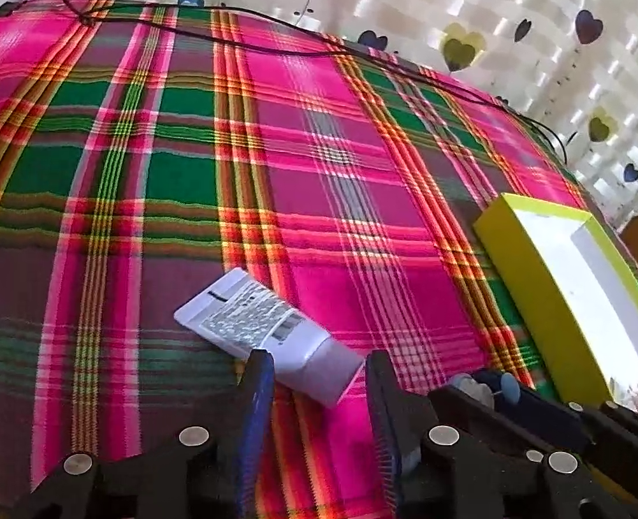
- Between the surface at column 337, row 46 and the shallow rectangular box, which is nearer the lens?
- The shallow rectangular box.
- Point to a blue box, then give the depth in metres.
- Not in view.
